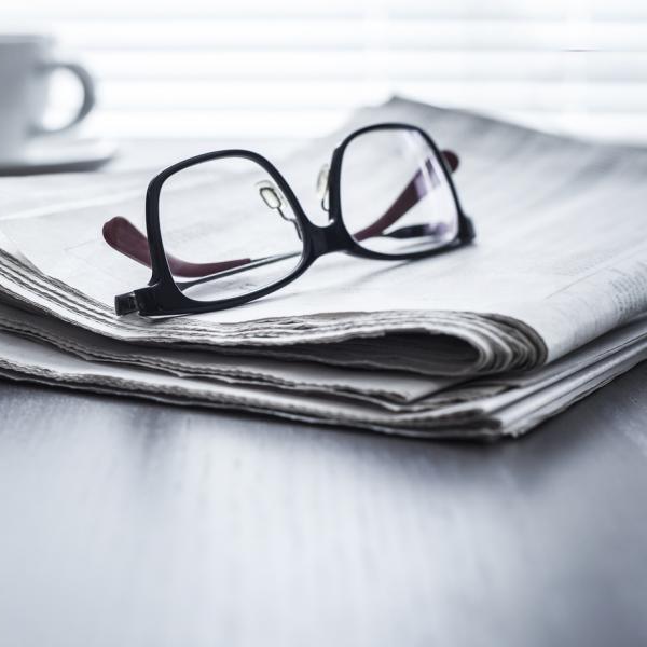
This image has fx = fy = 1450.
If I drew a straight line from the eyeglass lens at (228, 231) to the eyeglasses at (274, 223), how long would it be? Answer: About 2 centimetres
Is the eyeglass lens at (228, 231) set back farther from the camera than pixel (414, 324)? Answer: Yes
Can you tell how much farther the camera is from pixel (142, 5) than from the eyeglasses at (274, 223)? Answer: About 42 centimetres
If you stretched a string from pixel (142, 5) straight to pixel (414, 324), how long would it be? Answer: About 60 centimetres
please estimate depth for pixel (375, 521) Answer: About 38 centimetres
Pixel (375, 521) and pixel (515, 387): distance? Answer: About 7 centimetres
